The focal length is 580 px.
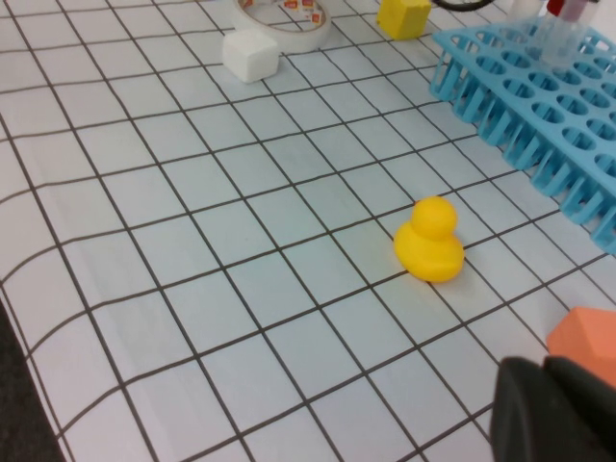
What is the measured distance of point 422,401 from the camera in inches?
12.94

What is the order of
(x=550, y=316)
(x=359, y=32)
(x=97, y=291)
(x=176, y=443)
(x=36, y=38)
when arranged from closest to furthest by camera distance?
(x=176, y=443) < (x=97, y=291) < (x=550, y=316) < (x=36, y=38) < (x=359, y=32)

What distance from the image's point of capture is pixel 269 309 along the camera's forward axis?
34.6 cm

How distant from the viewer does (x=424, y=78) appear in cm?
55.7

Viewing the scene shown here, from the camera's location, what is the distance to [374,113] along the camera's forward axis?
50.2 cm

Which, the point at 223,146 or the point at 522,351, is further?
the point at 223,146

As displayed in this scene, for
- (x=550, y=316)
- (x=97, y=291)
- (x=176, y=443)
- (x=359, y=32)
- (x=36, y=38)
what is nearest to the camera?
(x=176, y=443)

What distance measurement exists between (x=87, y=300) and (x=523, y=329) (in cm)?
26.9

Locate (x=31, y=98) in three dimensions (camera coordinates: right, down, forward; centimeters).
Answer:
(-19.1, -9.9, 41.7)

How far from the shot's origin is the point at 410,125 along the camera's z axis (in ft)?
1.647

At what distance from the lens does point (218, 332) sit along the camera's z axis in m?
0.328

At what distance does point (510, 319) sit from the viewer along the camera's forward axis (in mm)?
384

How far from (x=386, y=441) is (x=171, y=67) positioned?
0.334m

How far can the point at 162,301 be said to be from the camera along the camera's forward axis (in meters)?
0.333

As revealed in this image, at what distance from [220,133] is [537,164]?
0.872 ft

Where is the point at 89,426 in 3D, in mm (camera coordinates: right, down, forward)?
(-100, 90, 279)

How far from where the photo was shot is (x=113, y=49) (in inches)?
18.70

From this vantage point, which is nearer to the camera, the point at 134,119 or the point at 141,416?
the point at 141,416

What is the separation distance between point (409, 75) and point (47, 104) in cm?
31.9

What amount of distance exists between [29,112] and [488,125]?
1.204 feet

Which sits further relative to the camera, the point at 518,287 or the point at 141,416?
the point at 518,287

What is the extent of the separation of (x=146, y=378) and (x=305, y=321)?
0.316 feet

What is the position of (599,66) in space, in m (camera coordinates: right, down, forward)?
(0.273, -0.156, 0.535)
